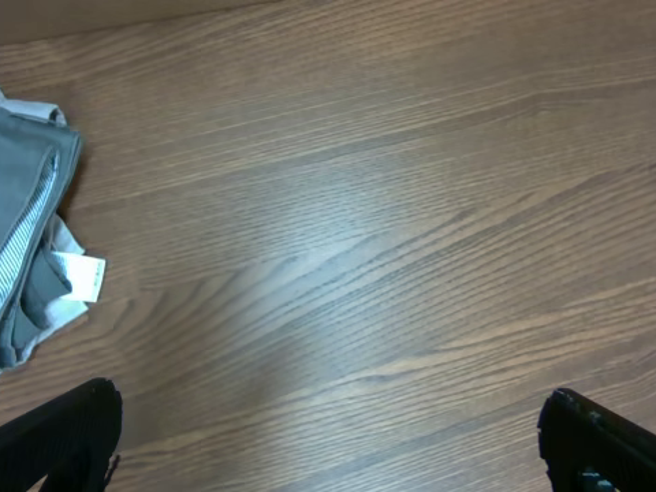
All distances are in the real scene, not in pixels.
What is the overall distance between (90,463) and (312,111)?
0.394 m

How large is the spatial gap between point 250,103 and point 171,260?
0.167 meters

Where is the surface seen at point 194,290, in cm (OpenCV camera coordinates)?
(-11.9, 4.0, 39.8)

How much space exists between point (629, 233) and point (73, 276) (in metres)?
0.544

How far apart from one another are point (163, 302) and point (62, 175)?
130 mm

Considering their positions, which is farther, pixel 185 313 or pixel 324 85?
pixel 324 85

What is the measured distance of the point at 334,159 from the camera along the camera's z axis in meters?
0.433

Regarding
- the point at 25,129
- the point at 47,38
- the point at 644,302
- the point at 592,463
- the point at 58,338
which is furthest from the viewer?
the point at 644,302

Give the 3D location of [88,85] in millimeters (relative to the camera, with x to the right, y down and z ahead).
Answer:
(-222, -148, 411)

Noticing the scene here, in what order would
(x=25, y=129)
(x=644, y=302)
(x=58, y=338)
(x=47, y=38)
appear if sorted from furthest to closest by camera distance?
1. (x=644, y=302)
2. (x=47, y=38)
3. (x=58, y=338)
4. (x=25, y=129)

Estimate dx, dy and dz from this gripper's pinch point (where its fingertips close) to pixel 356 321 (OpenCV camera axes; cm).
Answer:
(2.6, 3.7, 31.9)

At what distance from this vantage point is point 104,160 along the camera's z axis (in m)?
0.403

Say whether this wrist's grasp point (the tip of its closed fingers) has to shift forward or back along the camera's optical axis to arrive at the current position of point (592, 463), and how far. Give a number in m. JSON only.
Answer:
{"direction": "back", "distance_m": 0.017}

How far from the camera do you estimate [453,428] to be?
41.3 cm

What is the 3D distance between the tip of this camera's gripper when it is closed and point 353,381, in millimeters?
324

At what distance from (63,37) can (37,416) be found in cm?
45.2

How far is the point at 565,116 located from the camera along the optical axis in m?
0.476

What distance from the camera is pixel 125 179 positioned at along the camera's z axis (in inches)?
15.88

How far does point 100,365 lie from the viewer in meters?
0.378

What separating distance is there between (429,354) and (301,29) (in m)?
0.346

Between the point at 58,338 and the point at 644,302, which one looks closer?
the point at 58,338

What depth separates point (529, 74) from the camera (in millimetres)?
478

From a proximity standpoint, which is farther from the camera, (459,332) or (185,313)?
(459,332)

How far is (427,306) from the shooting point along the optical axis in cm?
42.6

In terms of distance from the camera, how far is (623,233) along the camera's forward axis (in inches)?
18.37

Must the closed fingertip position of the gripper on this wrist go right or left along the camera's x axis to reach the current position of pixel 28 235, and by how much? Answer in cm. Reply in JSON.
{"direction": "left", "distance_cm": 21.7}

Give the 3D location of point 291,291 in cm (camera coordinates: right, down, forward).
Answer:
(-3.3, 4.2, 41.0)
